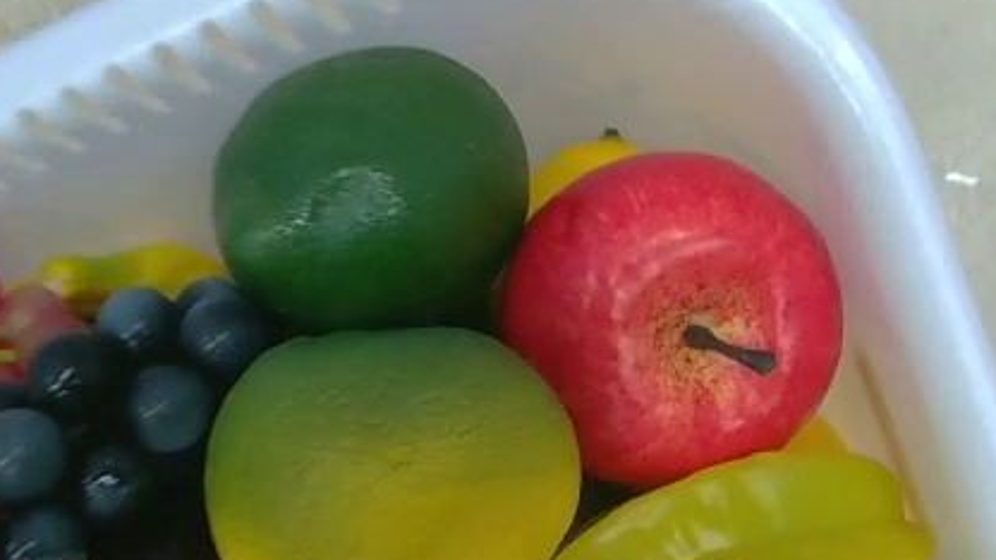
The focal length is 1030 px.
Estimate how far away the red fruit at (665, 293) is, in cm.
22.1
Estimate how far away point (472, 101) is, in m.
0.224
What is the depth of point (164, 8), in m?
0.215
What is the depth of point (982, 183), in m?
0.315
